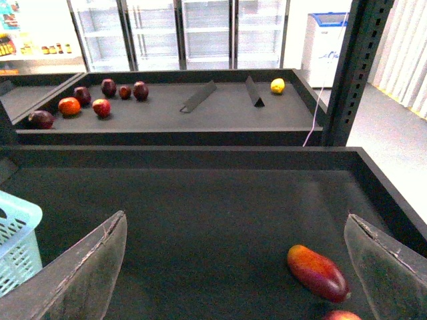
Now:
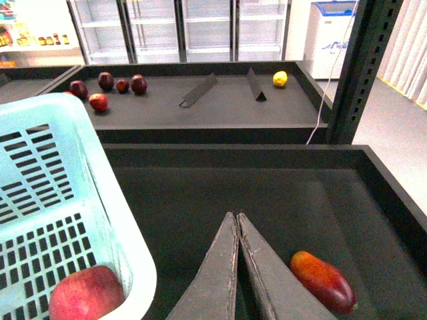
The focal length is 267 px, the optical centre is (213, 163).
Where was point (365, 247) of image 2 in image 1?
hidden
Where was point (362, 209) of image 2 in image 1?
[356, 207]
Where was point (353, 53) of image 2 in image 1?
[345, 58]
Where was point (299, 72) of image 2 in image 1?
[296, 79]
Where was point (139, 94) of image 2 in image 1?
[141, 100]
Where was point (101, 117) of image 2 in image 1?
[104, 121]
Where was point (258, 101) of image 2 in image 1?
[256, 107]
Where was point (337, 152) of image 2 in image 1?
[332, 153]
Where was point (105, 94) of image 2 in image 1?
[107, 100]
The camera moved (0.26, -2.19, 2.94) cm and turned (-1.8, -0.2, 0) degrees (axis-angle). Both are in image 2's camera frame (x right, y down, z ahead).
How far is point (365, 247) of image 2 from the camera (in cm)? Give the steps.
In image 1: hidden, so can't triangulate
Depth by eye ~ 55.4 cm
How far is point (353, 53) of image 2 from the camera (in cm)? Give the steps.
In image 1: (345, 58)
Lens distortion: small
With the camera's turn undone = (345, 58) rotated by (1.8, 0.2, 0) degrees = (348, 48)
Disparity in x = 348 - 353 = -5 px, too small to triangulate
Depth by eye ~ 63.7 cm
